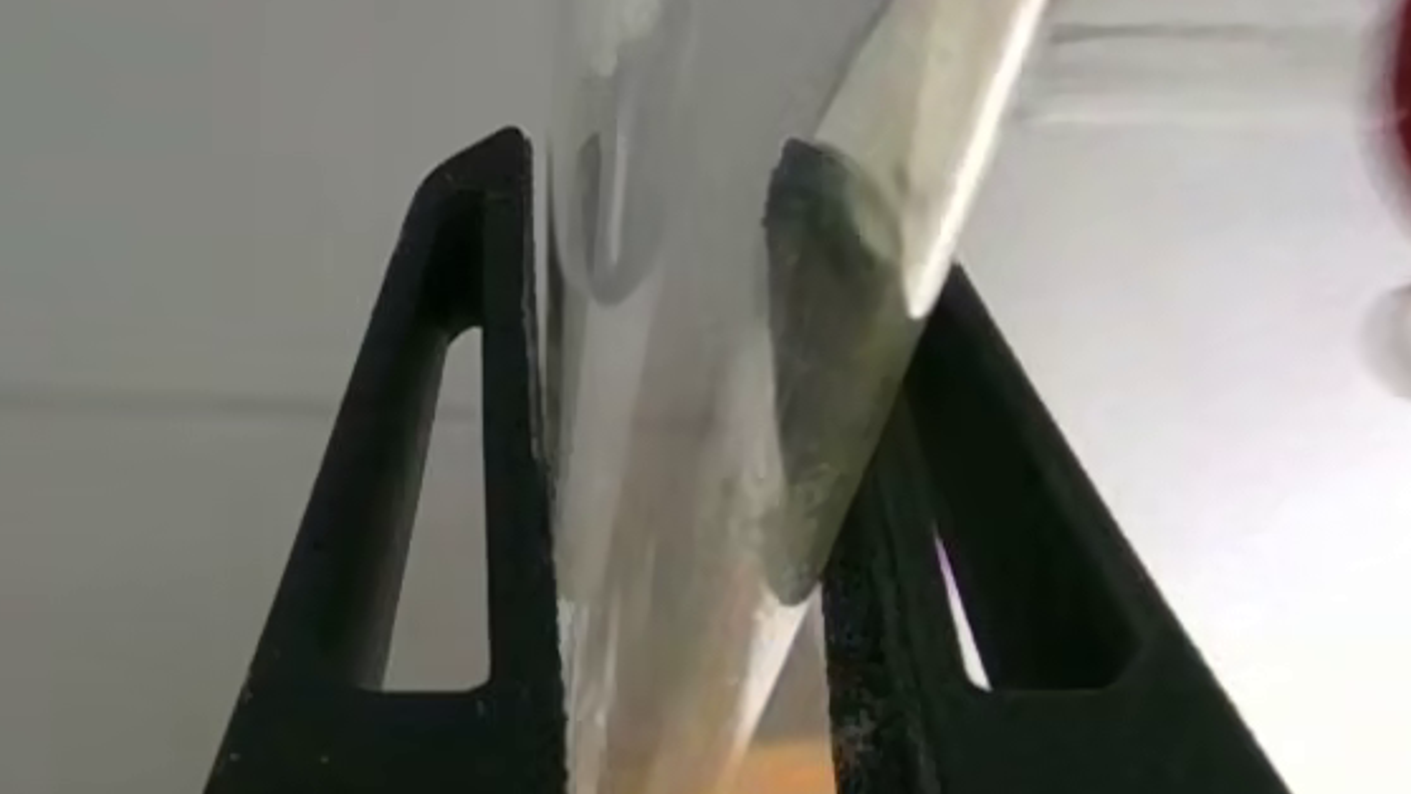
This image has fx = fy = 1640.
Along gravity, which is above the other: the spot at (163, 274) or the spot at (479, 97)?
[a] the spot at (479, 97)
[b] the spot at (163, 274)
[b]
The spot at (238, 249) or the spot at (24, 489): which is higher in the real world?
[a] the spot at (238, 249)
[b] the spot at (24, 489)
[b]
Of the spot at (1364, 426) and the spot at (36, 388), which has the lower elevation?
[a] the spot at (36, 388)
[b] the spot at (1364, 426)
[b]
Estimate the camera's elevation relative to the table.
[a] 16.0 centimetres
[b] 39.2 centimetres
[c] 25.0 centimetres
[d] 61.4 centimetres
[b]
